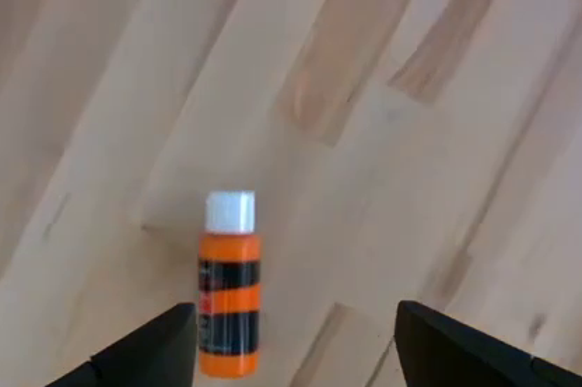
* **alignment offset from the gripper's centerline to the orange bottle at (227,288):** 3.0 cm left / 4.7 cm down
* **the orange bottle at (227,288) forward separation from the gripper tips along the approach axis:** 11.7 cm
